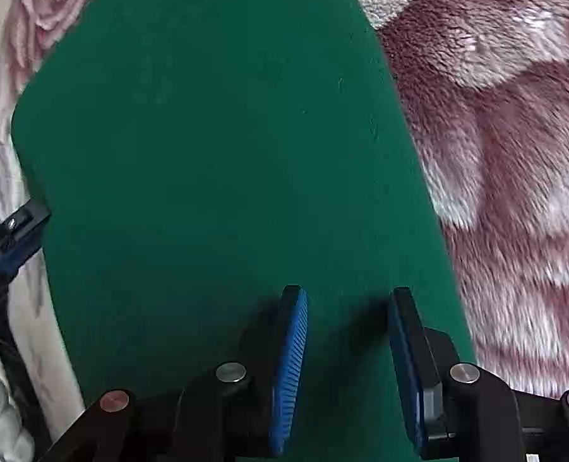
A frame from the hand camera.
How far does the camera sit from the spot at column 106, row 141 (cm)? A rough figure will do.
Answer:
Depth: 16 cm.
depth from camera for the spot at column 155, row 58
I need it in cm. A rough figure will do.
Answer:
The spot at column 155, row 58 sits about 15 cm away.
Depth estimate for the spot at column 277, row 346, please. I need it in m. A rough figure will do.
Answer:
The spot at column 277, row 346 sits about 0.09 m away.
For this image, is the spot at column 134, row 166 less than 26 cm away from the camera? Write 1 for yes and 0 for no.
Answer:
1
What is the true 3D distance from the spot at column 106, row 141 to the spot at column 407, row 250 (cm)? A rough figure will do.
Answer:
My estimate is 13 cm.
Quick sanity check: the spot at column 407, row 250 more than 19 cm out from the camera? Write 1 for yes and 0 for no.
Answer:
0
